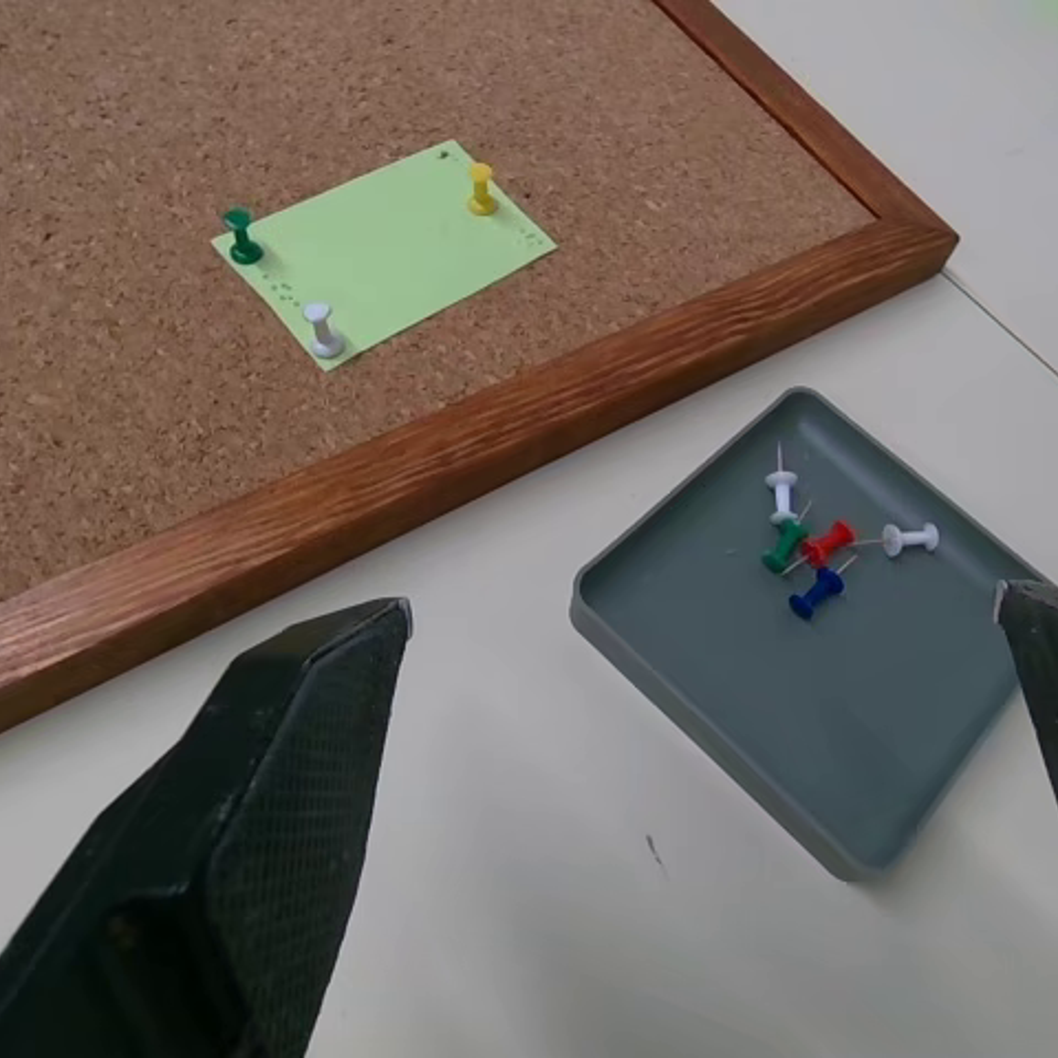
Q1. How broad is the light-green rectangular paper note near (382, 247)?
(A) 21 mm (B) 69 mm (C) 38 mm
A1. B

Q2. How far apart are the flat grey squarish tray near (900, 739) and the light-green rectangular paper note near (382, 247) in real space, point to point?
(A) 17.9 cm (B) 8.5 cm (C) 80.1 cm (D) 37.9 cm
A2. A

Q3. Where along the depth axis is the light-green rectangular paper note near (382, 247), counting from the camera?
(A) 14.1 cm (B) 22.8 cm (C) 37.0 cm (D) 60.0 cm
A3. B

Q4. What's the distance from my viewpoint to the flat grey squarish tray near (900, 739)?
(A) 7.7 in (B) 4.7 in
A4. A

